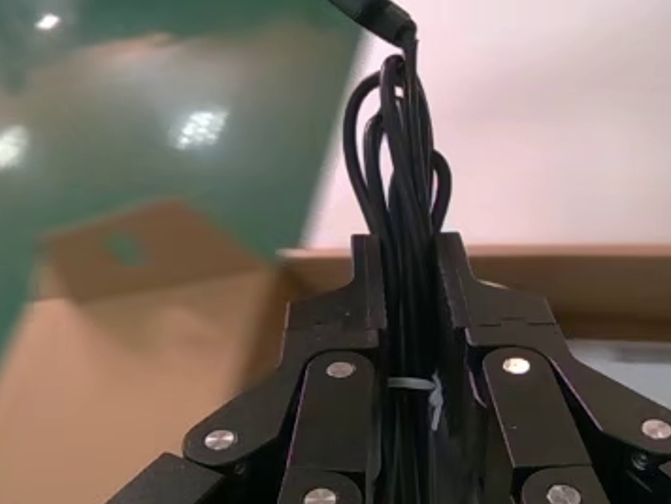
**Which one's further back, the point at [221, 189] or the point at [345, 459]? Answer in a sentence.**
Ranking the point at [221, 189] and the point at [345, 459] by depth, the farther comes out as the point at [221, 189].

**Depth of the point at [572, 110] from the viewer? Answer in a sentence.**
The camera depth at the point at [572, 110] is 15.1 inches.

**closer to camera: the point at [543, 263] or the point at [130, 89]? Answer in a sentence.**
Between the point at [543, 263] and the point at [130, 89], the one more in the foreground is the point at [543, 263].

**As seen in the photo, which lies farther from the camera: the point at [4, 301] or the point at [485, 142]? Answer in a sentence.**
In this photo, of the point at [4, 301] and the point at [485, 142], the more distant one is the point at [4, 301].

